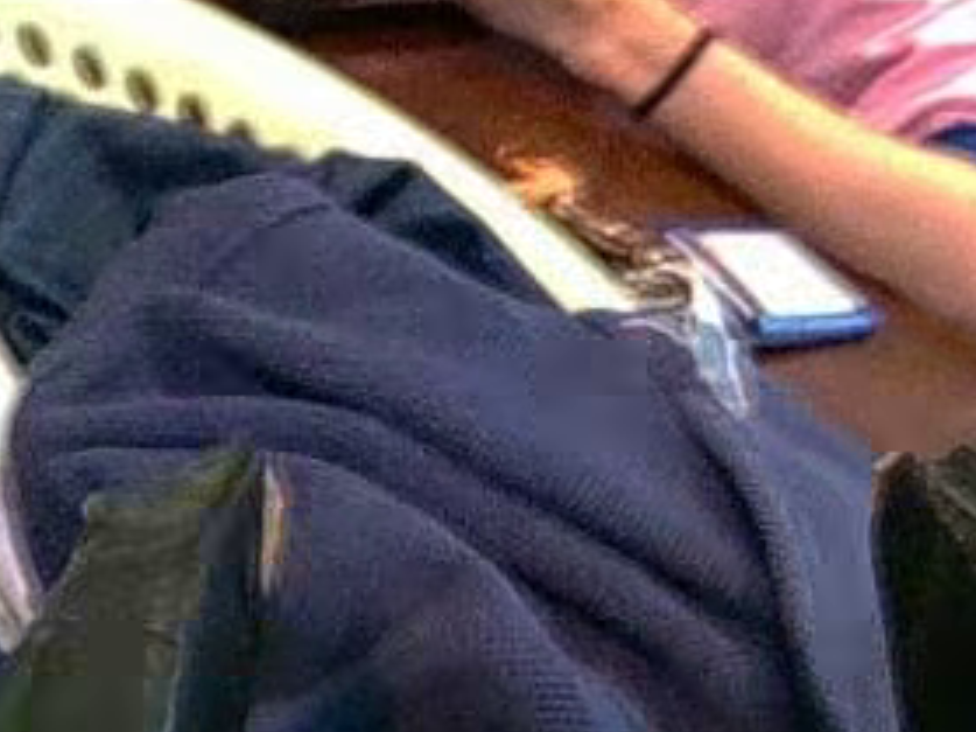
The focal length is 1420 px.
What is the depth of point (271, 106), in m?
0.282
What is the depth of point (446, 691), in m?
0.132
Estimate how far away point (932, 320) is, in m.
0.570
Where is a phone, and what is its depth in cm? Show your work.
Position in the image: (792, 302)
Opposite edges: (700, 229), (838, 342)
Size in pixels = √((838 − 700)² + (342 − 229)²) = 178 px
True size ≈ 6.7 cm
Depth = focal length × true size ÷ size in pixels = 1420 × 6.7 ÷ 178 = 53.4 cm
